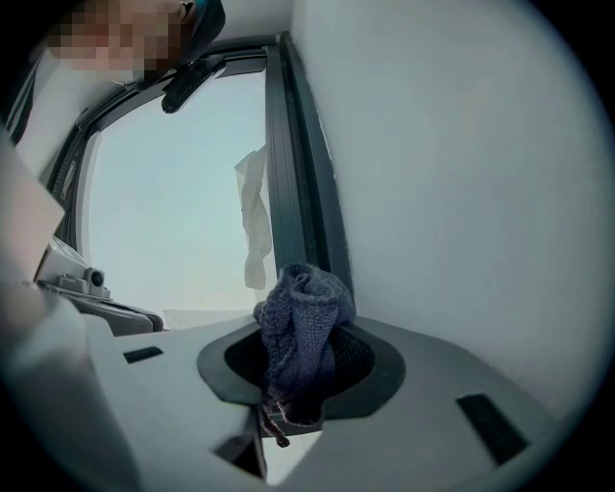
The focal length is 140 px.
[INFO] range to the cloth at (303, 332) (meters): 0.07
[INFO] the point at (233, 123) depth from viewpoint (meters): 0.29
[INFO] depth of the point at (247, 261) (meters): 0.22
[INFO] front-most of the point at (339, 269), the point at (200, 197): point at (339, 269)
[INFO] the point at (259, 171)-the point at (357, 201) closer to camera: point at (357, 201)
